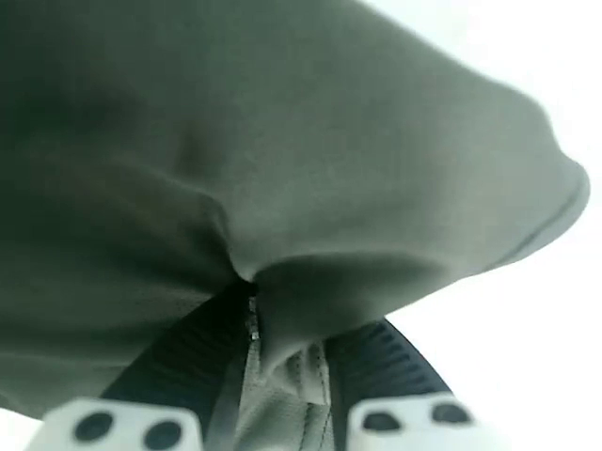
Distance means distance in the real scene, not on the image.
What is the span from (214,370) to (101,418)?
2.3 cm

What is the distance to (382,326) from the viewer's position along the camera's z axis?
4.21 inches

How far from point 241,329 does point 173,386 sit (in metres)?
0.023

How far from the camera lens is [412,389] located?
0.085 m

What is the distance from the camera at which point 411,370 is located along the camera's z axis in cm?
9.1

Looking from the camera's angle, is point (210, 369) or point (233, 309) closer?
point (210, 369)

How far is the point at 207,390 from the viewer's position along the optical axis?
85 millimetres

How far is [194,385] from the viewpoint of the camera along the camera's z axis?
0.280 ft

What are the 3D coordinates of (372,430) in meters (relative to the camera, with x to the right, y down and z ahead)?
(0.011, 0.035, 0.073)

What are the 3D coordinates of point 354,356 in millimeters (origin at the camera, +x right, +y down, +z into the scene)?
(10, 29, 95)

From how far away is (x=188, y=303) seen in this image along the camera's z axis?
132mm

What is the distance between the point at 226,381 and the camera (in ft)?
0.292

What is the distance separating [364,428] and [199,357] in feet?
0.129

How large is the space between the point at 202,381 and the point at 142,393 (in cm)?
1.1

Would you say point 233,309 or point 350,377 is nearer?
point 350,377

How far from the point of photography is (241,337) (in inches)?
4.04

